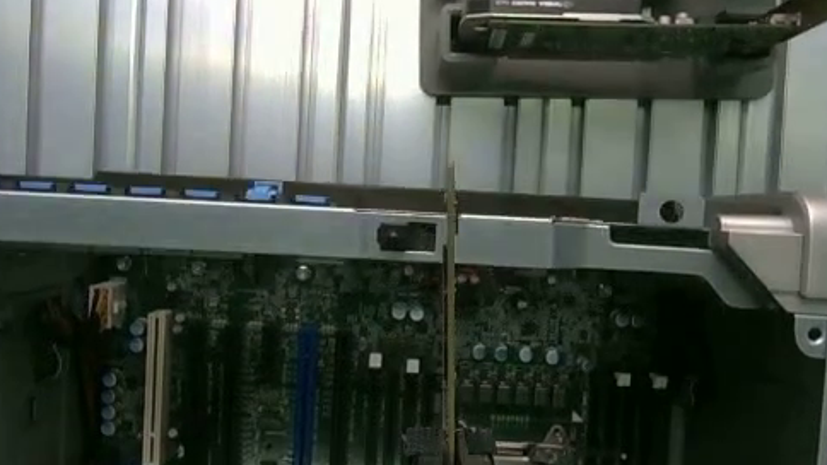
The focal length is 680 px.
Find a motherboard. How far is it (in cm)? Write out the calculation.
Location: (262, 380)
Edge pixels: (100, 411), (670, 381)
Size in the image = √((670 − 100)² + (411 − 381)²) = 571 px
True size ≈ 31.4 cm
Depth = focal length × true size ÷ size in the image = 680 × 31.4 ÷ 571 = 37.4 cm
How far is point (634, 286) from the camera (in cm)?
38.2
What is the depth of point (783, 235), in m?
0.23
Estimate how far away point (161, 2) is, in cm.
38.8
